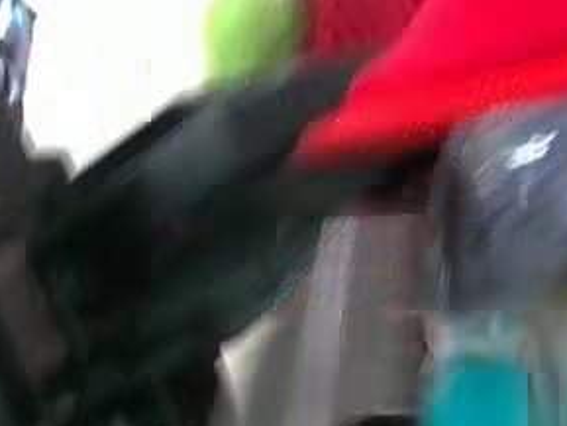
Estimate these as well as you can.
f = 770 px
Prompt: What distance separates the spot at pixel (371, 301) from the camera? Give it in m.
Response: 0.065 m or so.

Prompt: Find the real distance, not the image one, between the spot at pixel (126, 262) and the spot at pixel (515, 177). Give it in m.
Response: ~0.066 m

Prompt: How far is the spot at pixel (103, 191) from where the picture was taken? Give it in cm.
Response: Close to 11.7 cm.

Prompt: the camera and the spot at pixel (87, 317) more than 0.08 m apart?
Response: Yep

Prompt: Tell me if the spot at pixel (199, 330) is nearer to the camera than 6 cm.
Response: Nope

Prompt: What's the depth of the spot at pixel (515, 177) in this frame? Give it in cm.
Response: 6.6 cm or so.

